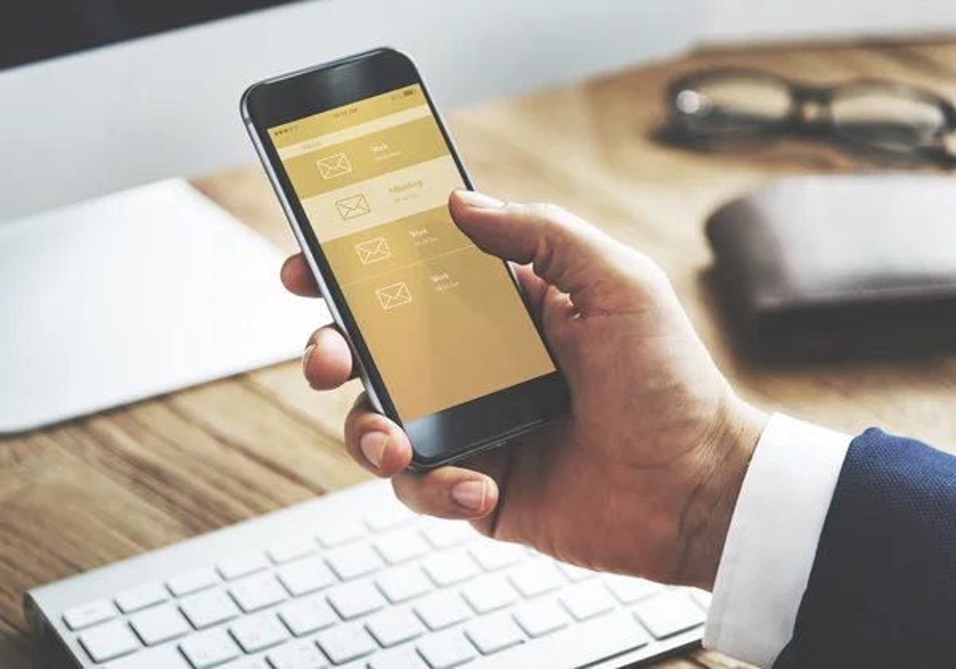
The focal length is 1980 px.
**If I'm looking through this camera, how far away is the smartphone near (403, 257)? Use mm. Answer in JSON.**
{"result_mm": 610}

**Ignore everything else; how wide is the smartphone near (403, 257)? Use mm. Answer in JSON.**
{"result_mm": 56}

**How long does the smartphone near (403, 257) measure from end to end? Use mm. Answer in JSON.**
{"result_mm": 130}

